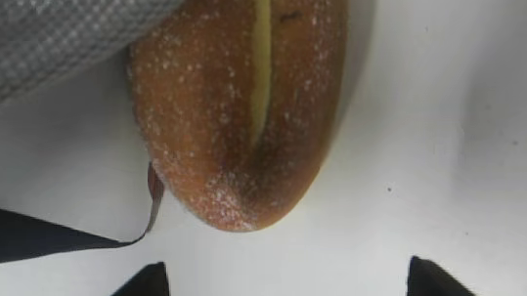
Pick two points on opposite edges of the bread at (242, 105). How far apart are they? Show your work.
Actual size ≈ 6.2 cm
Edge pixels: (134, 105), (337, 105)
Size in pixels = 337 - 134 = 203 px
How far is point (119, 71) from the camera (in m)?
0.15
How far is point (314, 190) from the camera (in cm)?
19.1
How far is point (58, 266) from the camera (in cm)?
26.3
